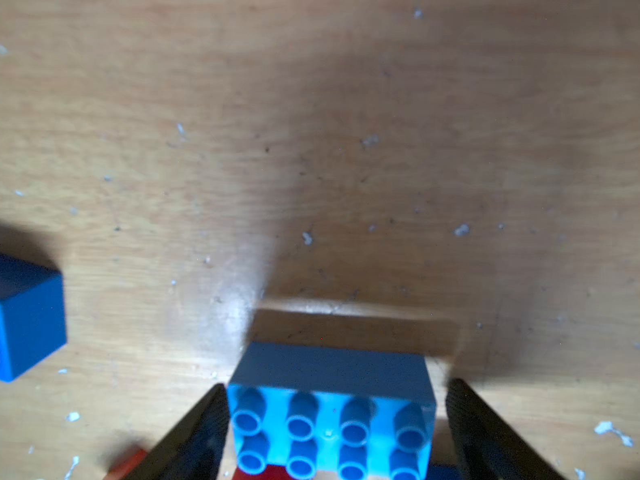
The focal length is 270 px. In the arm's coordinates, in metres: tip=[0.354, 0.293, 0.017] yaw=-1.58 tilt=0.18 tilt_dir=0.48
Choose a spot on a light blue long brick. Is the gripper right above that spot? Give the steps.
Light blue long brick: at (333, 430)
Where the gripper would land: (332, 397)
Error right in the image ≈ 0.001 m
Error up in the image ≈ -0.001 m
Image right, in the arm's axes = (cos(yaw), sin(yaw)) = (cos(-1.58), sin(-1.58)) = (-0.009, -1.000)
Image up, in the arm's axes = (-sin(yaw), cos(yaw)) = (1.000, -0.009)
Move = error right × image right + error up × image up = 0.001 × (-0.009, -1.000) + (-0.001) × (1.000, -0.009) = (-0.001, -0.001) m
New position = tip + move = (0.354, 0.293) + (-0.001, -0.001) = (0.353, 0.292) m
Length of the move = √((-0.001)² + (-0.001)²) = 0.001 m
Lined up (within 0.02 m)? 0.001 < 0.02, so yes
